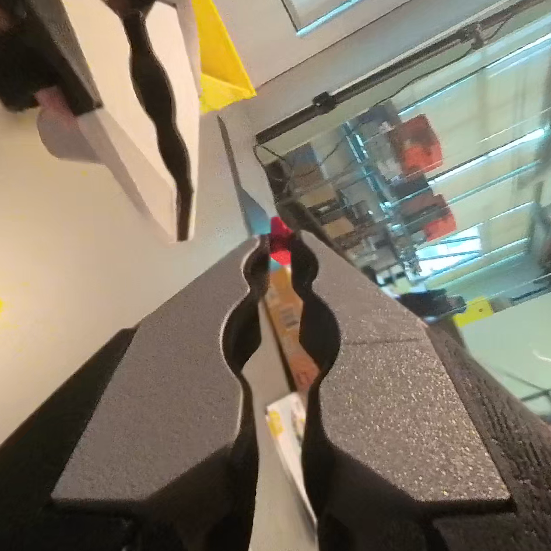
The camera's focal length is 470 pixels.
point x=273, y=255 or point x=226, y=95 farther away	Point x=226, y=95
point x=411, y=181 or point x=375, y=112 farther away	Point x=411, y=181
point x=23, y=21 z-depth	15.8 cm
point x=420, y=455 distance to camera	7.0 cm
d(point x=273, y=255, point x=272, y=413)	37.6 cm
